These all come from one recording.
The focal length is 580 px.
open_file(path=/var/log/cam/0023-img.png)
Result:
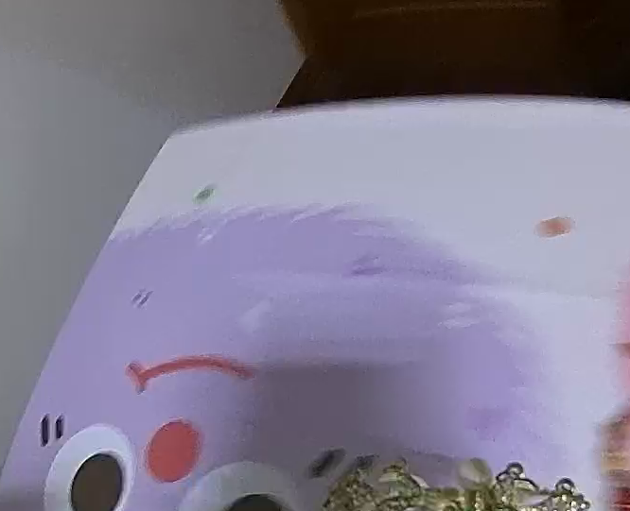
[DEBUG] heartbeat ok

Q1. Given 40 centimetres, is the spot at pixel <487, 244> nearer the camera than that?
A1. yes

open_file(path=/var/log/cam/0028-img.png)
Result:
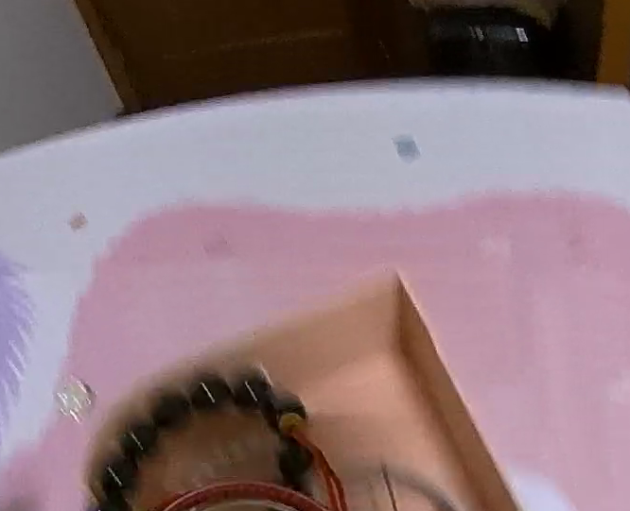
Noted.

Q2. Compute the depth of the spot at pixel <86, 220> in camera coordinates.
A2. approx. 36.0 centimetres

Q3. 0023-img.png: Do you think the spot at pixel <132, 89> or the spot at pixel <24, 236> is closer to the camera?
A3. the spot at pixel <24, 236>

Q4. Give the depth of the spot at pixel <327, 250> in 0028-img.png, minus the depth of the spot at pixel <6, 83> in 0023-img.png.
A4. -54.0 centimetres

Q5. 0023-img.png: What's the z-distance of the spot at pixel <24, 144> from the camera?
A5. approx. 87.4 centimetres

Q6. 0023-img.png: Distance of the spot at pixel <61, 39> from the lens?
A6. approx. 92.4 centimetres

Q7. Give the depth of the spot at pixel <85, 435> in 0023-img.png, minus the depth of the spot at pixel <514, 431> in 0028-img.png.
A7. 9.6 centimetres

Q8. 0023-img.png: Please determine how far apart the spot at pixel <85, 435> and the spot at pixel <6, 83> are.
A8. approx. 76.3 centimetres

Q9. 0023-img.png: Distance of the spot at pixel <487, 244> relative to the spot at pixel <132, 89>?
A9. approx. 98.6 centimetres

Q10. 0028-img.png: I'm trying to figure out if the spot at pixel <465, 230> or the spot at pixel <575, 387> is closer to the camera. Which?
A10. the spot at pixel <575, 387>

